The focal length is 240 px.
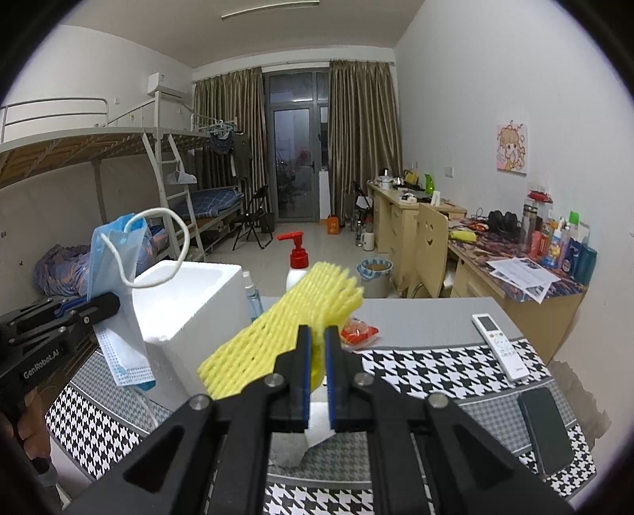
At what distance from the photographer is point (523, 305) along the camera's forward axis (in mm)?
507

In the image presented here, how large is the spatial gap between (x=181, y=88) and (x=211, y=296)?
13.920 ft

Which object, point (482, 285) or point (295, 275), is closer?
point (295, 275)

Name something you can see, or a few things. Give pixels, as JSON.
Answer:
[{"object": "yellow foam mesh fruit sleeve", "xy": [277, 329]}]

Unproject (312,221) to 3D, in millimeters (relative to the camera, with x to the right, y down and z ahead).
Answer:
(-92, -806, 3985)

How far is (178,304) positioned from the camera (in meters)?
0.367

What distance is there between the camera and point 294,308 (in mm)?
145

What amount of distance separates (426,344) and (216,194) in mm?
3558

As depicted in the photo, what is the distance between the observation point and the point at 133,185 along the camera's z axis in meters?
2.182

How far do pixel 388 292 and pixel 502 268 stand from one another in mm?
1305

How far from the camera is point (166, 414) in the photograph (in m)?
0.256

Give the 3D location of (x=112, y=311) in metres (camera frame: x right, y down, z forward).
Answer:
(-0.161, 0.033, 0.138)

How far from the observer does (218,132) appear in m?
2.408

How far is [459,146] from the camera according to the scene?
1580 millimetres

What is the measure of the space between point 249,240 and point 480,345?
10.527ft

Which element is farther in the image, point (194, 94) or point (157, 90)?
point (194, 94)

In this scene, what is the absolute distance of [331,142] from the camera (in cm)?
328.9

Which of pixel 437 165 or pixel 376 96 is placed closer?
pixel 437 165
